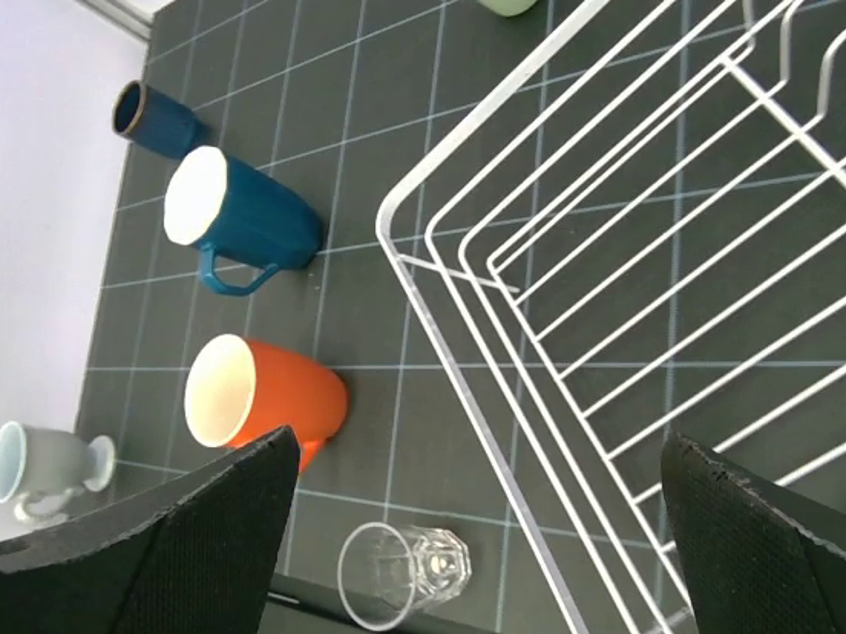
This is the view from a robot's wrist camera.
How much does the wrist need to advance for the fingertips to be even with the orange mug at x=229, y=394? 7.9 inches.
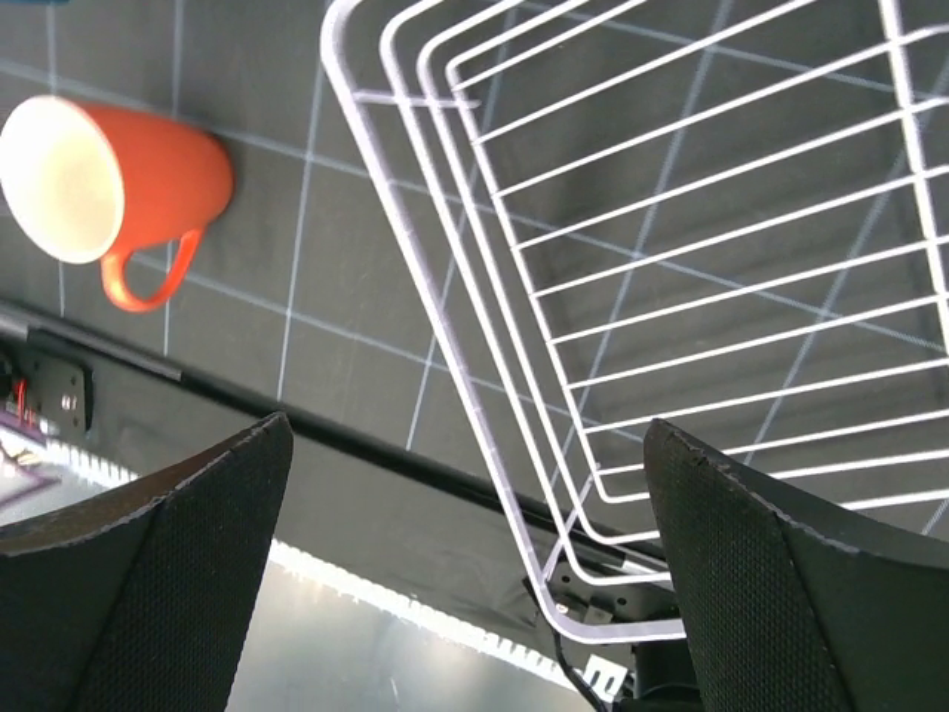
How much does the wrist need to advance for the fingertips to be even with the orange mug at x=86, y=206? 8.0 inches.
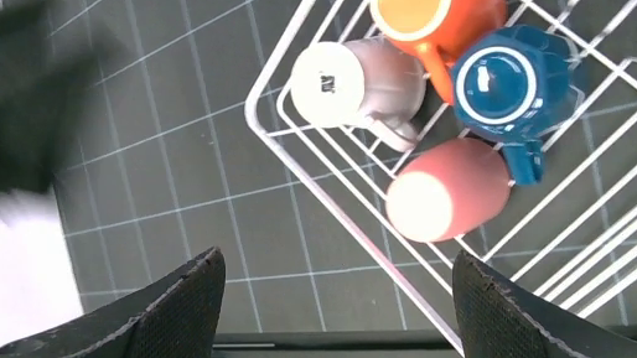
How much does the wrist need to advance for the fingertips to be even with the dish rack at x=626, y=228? 5.9 inches.
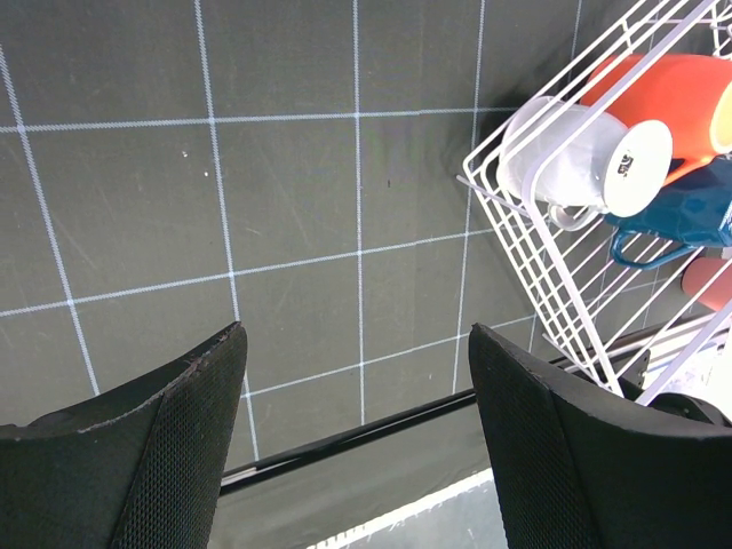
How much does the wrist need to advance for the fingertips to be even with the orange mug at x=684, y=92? 8.8 inches.
